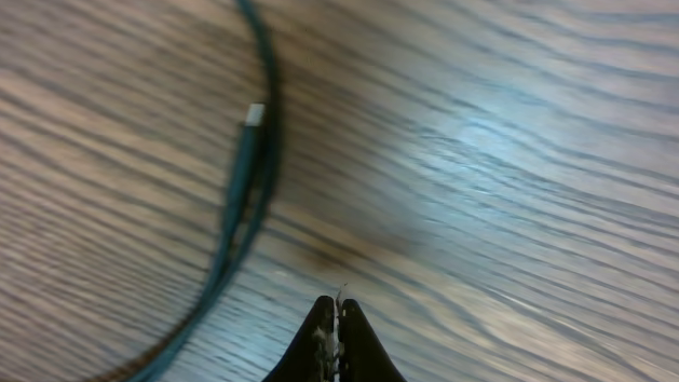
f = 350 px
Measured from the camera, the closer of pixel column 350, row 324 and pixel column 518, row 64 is pixel column 350, row 324.
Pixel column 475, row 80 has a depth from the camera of 10.6 centimeters.
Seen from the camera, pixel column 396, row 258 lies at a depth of 11.5 centimeters.
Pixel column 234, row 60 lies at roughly 10.9 centimeters from the camera.
